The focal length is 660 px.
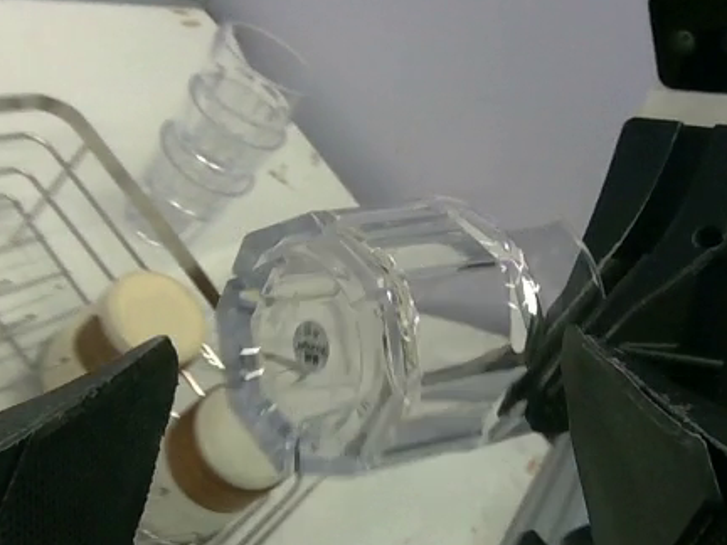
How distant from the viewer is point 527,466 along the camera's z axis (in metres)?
0.734

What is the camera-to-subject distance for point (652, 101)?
0.244 metres

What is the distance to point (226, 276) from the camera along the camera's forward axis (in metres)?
0.596

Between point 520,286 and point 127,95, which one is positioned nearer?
point 520,286

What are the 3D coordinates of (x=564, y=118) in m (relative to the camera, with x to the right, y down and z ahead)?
(0.225, -0.172, 0.721)

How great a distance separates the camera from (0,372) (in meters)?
0.425

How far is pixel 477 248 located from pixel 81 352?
289 mm

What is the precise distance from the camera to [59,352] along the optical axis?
0.394 meters

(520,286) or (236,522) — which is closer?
(520,286)

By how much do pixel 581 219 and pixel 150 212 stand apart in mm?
491

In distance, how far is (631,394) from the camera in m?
0.104

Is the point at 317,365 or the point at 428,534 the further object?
the point at 428,534

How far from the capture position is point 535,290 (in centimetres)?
17.6

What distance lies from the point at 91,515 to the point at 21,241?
43.3cm

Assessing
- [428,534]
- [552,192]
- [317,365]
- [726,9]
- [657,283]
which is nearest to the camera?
[317,365]

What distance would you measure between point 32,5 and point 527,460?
2.293ft

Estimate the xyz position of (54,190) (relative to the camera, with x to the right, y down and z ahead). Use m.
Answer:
(-0.243, -0.064, 0.531)

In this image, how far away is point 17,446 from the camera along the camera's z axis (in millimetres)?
89

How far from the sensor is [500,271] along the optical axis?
0.170 m

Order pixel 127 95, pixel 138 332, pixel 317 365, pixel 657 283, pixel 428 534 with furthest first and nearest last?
pixel 127 95, pixel 428 534, pixel 138 332, pixel 657 283, pixel 317 365

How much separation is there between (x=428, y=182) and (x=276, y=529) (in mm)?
475

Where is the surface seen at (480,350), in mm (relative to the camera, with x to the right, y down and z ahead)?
(29, 19, 160)
